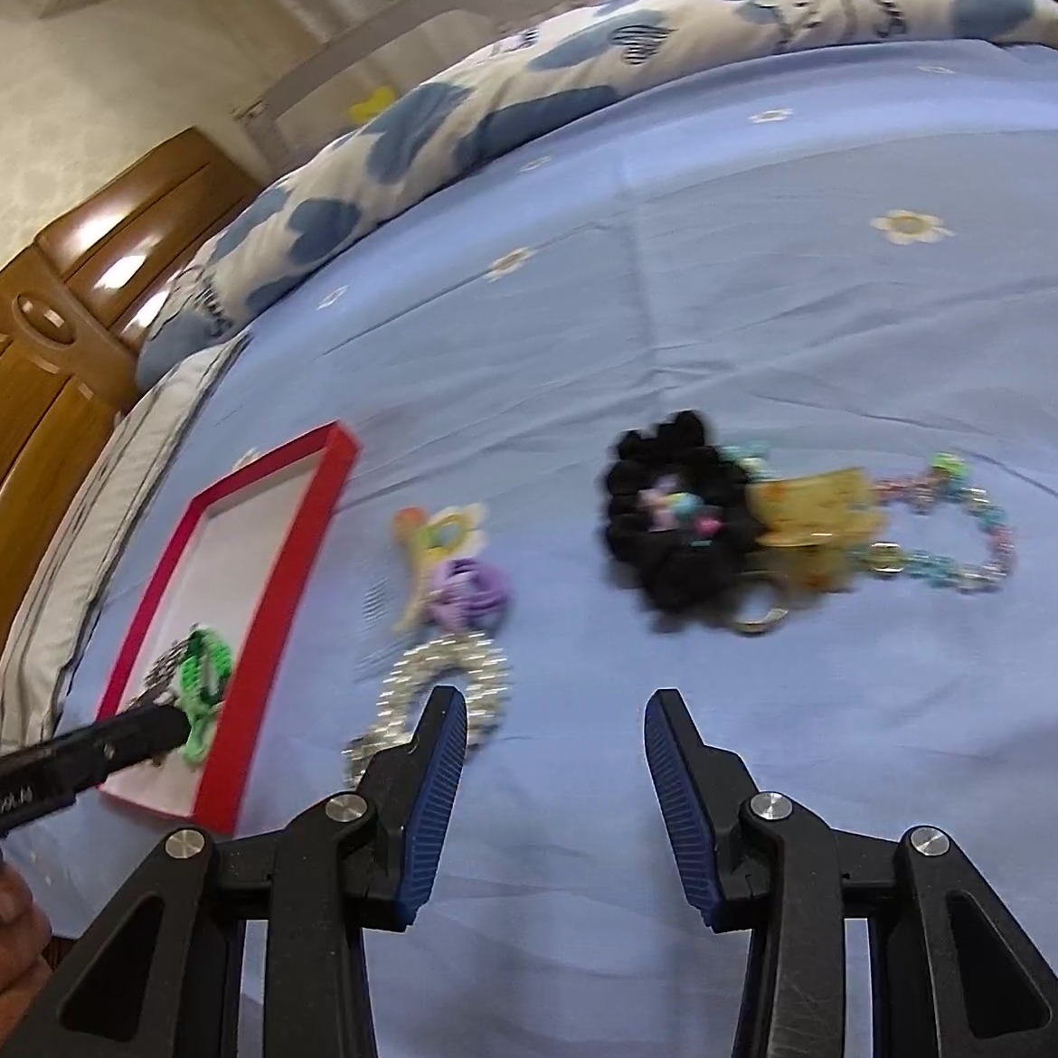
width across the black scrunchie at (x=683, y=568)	5.6 centimetres.
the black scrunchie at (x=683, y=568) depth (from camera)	18.2 centimetres.
